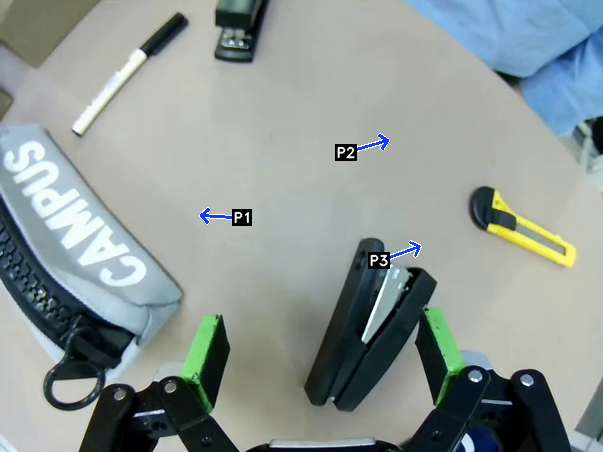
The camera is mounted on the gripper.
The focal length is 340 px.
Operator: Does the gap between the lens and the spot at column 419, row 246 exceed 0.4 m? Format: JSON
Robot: {"result": false}
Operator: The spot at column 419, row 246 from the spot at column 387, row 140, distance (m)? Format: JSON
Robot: {"result_m": 0.089}
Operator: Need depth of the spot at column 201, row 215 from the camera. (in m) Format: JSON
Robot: {"result_m": 0.242}
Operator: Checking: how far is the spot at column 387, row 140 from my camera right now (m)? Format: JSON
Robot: {"result_m": 0.265}
